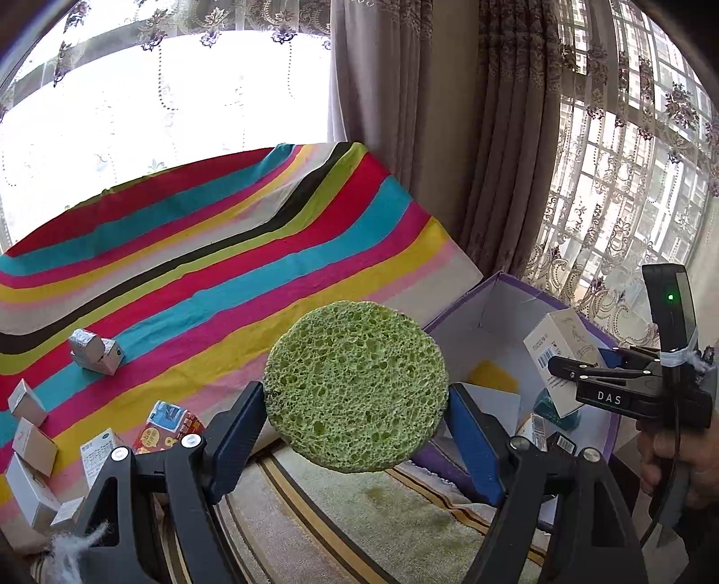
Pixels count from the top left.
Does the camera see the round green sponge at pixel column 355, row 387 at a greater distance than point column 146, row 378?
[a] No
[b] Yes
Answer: [a] No
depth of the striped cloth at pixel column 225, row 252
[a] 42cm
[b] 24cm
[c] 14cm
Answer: [a] 42cm
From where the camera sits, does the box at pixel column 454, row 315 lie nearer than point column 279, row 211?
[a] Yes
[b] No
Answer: [a] Yes
